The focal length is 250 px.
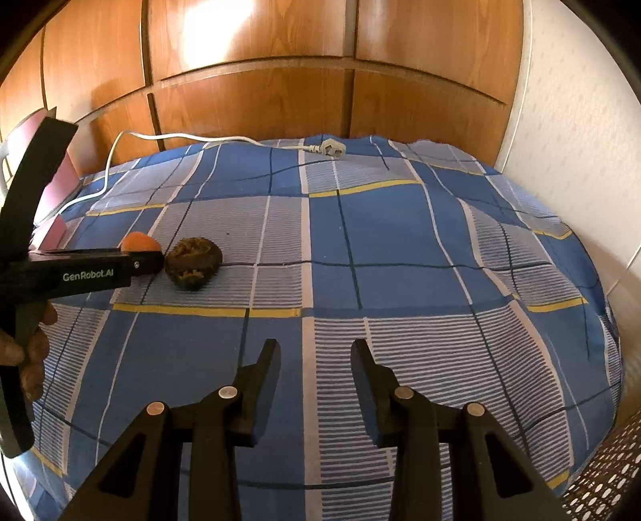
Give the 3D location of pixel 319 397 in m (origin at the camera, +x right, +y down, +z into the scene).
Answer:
(0.002, 0.064, 0.123)

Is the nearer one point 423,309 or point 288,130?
point 423,309

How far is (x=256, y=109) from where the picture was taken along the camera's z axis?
366mm

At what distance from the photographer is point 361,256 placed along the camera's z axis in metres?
0.201

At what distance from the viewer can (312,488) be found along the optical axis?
8.6 centimetres

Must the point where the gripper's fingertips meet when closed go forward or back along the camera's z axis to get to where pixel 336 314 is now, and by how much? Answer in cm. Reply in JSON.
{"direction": "forward", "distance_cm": 3.3}

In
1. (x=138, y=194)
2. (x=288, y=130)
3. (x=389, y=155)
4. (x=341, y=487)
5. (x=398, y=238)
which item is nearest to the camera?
(x=341, y=487)

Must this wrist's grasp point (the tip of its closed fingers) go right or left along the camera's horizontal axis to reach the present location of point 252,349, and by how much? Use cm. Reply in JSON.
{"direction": "left", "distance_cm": 4.0}

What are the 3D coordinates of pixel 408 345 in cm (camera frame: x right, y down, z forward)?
(6.0, 4.2, 14.7)

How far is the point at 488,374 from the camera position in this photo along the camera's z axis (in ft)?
0.422

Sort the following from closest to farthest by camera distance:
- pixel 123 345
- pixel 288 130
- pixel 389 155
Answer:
pixel 123 345 → pixel 389 155 → pixel 288 130

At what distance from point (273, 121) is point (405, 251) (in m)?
0.361

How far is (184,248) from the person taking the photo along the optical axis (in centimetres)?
16.5

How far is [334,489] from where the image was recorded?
0.086m

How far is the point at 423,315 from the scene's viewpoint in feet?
0.535

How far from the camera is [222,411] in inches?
2.57

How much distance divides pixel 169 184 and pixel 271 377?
0.328 m

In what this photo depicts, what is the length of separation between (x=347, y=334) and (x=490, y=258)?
6.84 inches

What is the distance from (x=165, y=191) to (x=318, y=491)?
1.176ft

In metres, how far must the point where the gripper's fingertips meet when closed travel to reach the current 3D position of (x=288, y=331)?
0.029

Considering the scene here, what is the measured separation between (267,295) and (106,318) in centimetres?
14.2

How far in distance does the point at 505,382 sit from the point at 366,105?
0.469m

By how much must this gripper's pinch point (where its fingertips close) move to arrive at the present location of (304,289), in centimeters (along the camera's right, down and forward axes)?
(-0.9, -2.9, 4.6)

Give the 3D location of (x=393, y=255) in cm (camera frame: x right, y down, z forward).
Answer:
(6.7, -2.1, 20.4)

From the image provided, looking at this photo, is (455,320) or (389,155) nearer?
(455,320)

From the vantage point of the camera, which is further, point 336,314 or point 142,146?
point 142,146

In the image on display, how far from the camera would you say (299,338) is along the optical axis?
149mm
